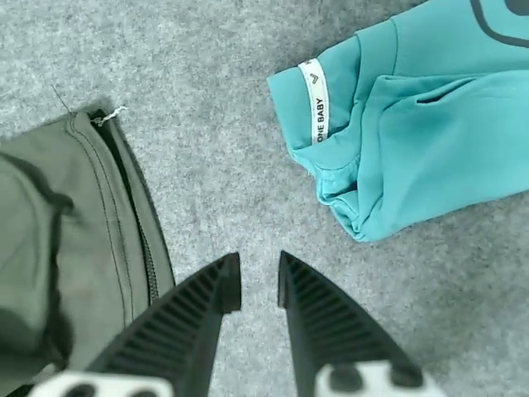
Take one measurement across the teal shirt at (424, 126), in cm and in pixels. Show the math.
Real span ~ 11.1 cm
Opposite edges: (388, 19), (452, 210)
Span in pixels = sqrt((452 - 388)**2 + (210 - 19)**2) = 201 px
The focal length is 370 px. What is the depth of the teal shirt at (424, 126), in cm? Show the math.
Distance = focal length * real span / span in pixels = 370 * 11.1 / 201 = 20.4 cm
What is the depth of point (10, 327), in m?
0.238
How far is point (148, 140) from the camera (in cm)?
23.4
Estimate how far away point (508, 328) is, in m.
0.245
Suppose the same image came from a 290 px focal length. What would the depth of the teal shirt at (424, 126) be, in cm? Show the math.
Distance = focal length * real span / span in pixels = 290 * 11.1 / 201 = 16.0 cm
